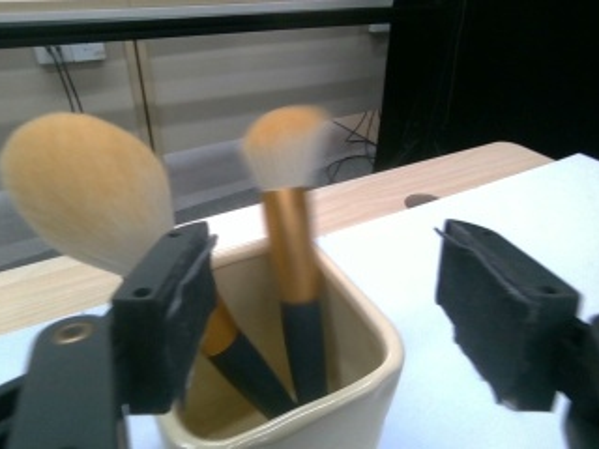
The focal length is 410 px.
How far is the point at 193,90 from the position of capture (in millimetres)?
1355

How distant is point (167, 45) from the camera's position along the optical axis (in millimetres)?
1234

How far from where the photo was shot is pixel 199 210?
1569mm

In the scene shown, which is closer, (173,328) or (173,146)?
(173,328)

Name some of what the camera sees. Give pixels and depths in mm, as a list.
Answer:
- slim brush [292, 253]: 160 mm
- wide brush [90, 201]: 108 mm

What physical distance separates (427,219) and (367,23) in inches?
35.98

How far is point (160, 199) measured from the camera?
123mm

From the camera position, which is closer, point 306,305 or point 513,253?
point 513,253

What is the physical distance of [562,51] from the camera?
3.500 feet

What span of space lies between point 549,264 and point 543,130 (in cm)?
102.0

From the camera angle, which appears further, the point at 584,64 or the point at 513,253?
the point at 584,64

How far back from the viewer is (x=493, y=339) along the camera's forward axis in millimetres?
82

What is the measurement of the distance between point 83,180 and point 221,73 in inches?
54.42

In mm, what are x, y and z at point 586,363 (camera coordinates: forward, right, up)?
(65, 45, -22)

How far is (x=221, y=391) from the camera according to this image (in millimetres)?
198

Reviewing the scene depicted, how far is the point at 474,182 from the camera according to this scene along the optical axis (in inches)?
19.44

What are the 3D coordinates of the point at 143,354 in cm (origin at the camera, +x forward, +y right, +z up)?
(7.0, -2.7, -2.3)

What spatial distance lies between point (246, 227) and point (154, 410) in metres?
0.327
